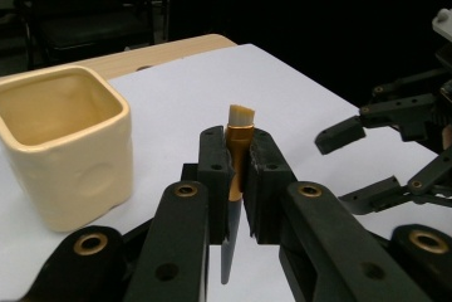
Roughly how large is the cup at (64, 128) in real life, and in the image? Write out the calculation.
Physical span ≈ 12.9 cm
Opposite edges: (36, 72), (107, 211)
Apparent span = sqrt((107 - 36)^2 + (211 - 72)^2) = 156 px
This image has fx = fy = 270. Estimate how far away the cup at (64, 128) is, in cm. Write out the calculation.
Distance = focal length * physical span / apparent span = 270 * 12.9 / 156 = 22.3 cm
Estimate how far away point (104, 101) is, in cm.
22.7
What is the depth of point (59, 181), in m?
0.18
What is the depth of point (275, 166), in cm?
8.5
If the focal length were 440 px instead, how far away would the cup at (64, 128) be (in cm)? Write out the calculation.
Distance = focal length * physical span / apparent span = 440 * 12.9 / 156 = 36.4 cm
